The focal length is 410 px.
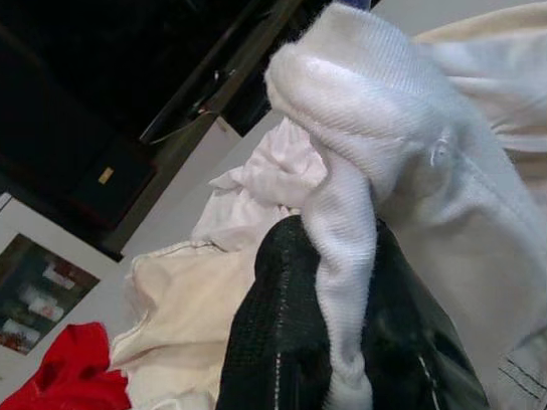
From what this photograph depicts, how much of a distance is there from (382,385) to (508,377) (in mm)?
175

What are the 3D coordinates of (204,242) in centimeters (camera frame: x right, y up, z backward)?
(-8.6, -4.7, -51.9)

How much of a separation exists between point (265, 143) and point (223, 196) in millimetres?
114

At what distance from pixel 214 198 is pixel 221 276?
9.81 inches

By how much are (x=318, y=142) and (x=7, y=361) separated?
4.103ft

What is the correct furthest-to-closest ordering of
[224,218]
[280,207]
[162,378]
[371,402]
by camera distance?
[224,218], [280,207], [162,378], [371,402]

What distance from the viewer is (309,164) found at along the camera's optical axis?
44.2 centimetres

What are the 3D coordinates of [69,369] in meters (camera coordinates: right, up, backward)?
(-0.263, -0.213, -0.541)

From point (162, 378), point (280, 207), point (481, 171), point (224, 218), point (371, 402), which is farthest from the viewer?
point (224, 218)

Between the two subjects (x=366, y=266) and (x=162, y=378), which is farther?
(x=162, y=378)

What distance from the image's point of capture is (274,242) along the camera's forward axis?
0.073 m

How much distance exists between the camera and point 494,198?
8.5cm

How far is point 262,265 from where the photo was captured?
0.072 m

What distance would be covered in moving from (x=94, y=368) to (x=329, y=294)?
0.540m

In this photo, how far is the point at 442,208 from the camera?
8.6 centimetres

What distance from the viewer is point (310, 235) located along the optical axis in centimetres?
6.8

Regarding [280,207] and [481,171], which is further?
[280,207]

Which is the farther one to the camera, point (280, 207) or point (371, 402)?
point (280, 207)

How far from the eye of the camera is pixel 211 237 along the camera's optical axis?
53.1 cm

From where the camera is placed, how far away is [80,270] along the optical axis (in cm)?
119.1

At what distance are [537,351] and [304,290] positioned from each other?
0.187 meters

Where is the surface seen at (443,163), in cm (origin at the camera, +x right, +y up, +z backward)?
(3.2, 0.8, -7.6)

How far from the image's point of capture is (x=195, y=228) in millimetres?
606
